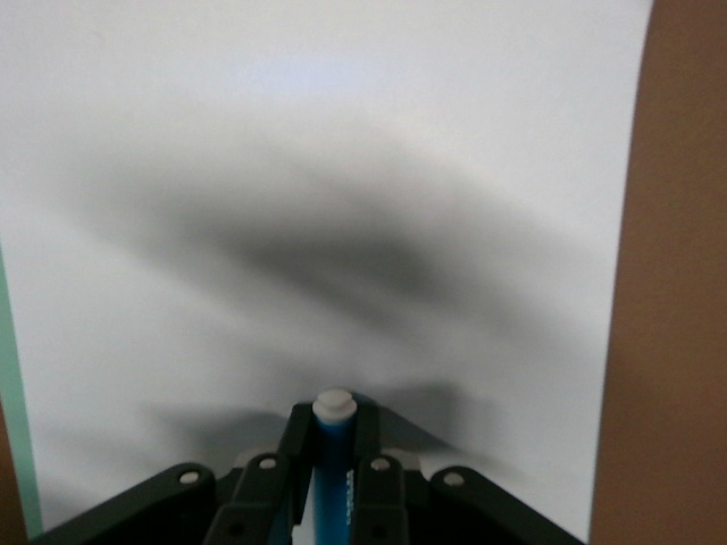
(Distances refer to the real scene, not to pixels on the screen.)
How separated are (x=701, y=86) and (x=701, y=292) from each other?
6.8cm

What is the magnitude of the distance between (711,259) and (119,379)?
8.41 inches

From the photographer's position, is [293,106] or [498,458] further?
[498,458]

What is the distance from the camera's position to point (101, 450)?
165 millimetres

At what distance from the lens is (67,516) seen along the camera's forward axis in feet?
0.56

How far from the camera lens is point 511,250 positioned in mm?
149

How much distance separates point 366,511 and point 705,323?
0.14 meters

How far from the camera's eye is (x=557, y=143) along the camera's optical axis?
0.14 metres

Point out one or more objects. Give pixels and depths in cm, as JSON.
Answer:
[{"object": "blue marker", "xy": [333, 453], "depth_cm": 14.6}]

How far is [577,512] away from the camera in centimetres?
16.9

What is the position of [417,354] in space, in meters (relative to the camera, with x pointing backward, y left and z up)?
(-0.156, -0.018, -0.029)

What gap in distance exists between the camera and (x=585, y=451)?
163 millimetres

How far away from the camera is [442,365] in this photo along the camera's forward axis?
15.7 cm

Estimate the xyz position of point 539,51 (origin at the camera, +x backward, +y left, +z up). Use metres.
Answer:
(-0.137, -0.054, 0.070)

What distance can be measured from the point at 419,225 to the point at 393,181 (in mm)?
17

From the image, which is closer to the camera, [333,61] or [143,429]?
[333,61]

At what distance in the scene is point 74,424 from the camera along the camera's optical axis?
163 mm

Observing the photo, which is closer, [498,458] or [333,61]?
[333,61]
